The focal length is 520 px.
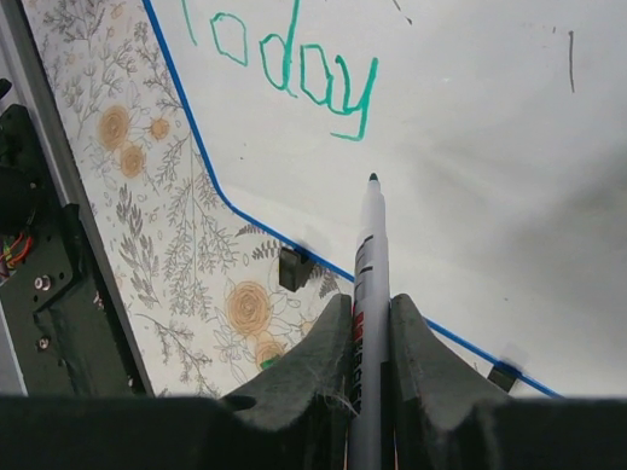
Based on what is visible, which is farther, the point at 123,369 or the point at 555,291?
the point at 123,369

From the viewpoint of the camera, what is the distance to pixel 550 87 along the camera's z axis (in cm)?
15.4

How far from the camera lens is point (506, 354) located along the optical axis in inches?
10.63

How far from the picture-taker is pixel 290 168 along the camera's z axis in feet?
0.938

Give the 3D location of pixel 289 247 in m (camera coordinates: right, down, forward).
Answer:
(-0.015, 0.008, 0.357)

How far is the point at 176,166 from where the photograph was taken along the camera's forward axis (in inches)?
17.25

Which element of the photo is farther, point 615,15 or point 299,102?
point 299,102

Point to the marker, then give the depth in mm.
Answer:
(370, 241), 158 mm

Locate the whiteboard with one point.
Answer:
(607, 162)

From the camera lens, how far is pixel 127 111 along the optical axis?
474mm

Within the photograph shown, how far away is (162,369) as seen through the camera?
429 mm

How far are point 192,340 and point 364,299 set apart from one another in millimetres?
304

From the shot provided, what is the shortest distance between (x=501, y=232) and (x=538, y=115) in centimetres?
6.1

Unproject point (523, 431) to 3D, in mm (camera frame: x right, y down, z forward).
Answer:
(13, 12, 31)

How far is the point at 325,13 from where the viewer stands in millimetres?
194

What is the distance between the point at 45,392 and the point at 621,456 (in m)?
0.541

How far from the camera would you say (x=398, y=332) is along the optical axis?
111 mm

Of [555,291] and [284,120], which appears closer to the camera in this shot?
[555,291]

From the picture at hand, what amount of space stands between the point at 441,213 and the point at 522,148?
0.060m
